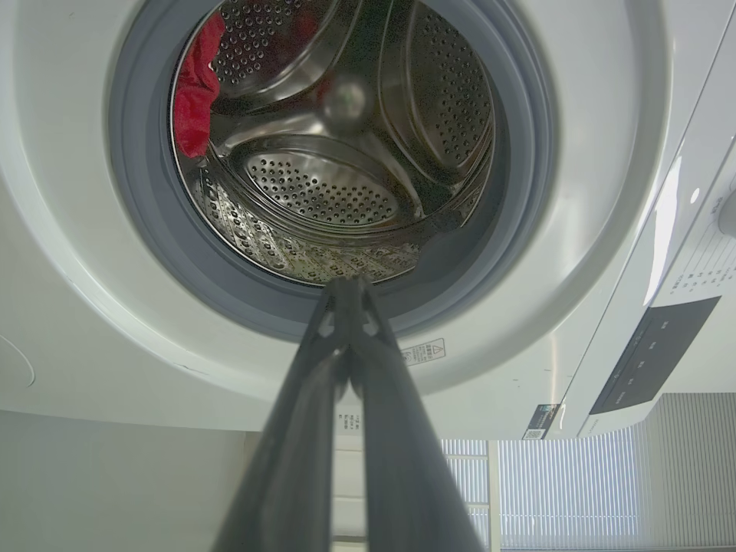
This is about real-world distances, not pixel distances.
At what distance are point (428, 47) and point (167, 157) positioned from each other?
42.2cm

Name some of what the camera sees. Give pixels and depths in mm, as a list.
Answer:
- grey gasket [134, 192]: 309 mm

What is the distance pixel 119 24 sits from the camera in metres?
0.24

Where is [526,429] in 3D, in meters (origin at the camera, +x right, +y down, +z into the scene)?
(0.182, 0.178, 0.446)

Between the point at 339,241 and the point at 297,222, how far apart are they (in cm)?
9.0

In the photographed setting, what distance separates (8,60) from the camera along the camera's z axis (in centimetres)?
24.6

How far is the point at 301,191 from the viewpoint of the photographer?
710mm

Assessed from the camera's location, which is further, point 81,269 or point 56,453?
point 56,453

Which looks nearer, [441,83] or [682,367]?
[682,367]

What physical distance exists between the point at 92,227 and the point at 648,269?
488 millimetres

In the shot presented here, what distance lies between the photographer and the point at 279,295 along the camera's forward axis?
410 millimetres

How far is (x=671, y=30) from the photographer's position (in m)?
0.23

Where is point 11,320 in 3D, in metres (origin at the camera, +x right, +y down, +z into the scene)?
(-0.368, 0.047, 0.370)

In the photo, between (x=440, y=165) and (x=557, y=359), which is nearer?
(x=557, y=359)

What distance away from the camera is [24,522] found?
1.776ft

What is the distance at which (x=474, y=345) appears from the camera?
0.39 m

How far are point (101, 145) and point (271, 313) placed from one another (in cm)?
20.7

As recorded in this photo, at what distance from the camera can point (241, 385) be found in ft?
1.38
